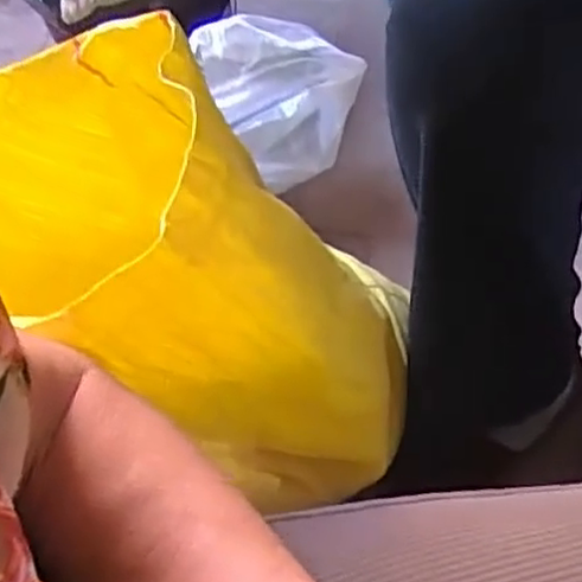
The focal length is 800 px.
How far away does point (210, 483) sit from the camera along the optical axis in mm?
320

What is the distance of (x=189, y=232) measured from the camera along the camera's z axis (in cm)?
37.5

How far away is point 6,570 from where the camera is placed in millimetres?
204

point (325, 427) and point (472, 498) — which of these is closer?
point (472, 498)

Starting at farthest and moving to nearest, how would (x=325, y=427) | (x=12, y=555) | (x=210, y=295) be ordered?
(x=325, y=427)
(x=210, y=295)
(x=12, y=555)

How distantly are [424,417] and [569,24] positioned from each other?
0.396 metres

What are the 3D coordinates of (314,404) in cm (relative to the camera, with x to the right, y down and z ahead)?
(1.5, 7.2, 51.9)

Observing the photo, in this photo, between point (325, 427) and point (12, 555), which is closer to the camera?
point (12, 555)

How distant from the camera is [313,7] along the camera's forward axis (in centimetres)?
128.1

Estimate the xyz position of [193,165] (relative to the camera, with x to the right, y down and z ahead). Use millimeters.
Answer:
(-46, -59, 379)

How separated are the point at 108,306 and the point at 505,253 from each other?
42.4cm

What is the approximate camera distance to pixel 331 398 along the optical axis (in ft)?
1.720

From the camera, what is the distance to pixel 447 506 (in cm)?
37.2

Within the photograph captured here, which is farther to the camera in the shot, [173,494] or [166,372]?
[166,372]

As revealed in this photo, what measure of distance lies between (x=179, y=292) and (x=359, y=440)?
0.265m

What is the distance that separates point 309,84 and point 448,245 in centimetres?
28.8

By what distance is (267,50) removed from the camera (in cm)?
83.6

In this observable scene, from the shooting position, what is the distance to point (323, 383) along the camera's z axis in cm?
49.8

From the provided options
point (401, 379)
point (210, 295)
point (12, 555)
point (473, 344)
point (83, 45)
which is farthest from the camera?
point (473, 344)

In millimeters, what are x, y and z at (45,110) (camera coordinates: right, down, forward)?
(-170, -126, 564)

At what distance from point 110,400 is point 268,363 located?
136 millimetres

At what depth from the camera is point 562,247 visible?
67.8 cm

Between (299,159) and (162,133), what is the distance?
0.891 feet
